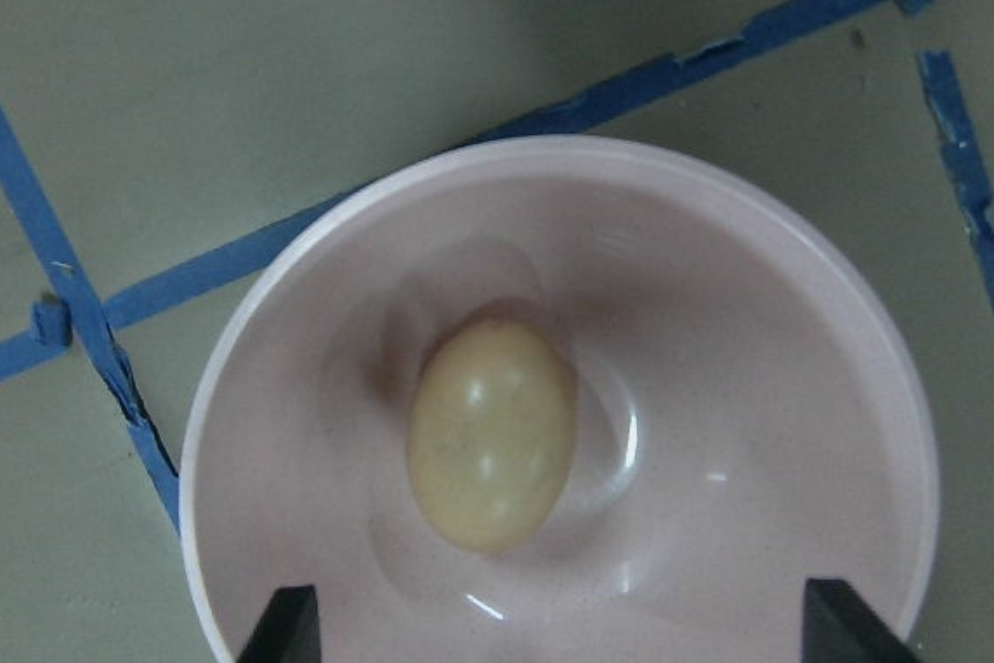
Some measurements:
Which way must you shift to be aligned with the pink bowl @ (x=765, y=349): left or right?
Right.
In end-effector terms, how much left/right and up/down until the tool tip points at the brown egg (inches)? Roughly is fine.
1in to the left, 1in up.
After a 1.2in push forward along its pointing axis, is the end effector still shy of the pink bowl?
Yep.
How far is the brown egg from where the picture was taken (inches)? Roughly is fine.
~8in.
